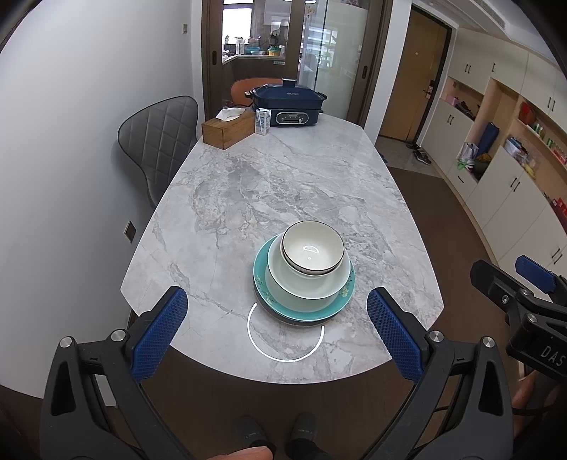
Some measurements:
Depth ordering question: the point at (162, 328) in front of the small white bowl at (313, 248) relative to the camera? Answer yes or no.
yes
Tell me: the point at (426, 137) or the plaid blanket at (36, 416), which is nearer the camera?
plaid blanket not visible
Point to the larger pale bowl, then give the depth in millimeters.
(308, 287), 376 mm
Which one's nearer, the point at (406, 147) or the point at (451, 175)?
point at (451, 175)
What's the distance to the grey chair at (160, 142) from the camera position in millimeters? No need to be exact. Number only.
937
